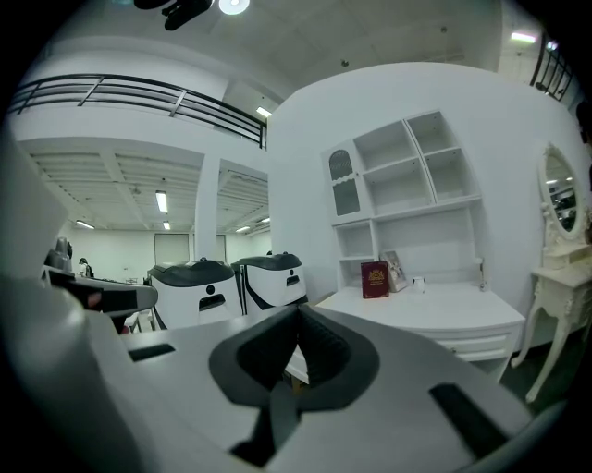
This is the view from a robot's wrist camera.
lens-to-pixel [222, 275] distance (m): 0.80
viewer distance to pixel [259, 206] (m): 4.08
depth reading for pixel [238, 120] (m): 2.04
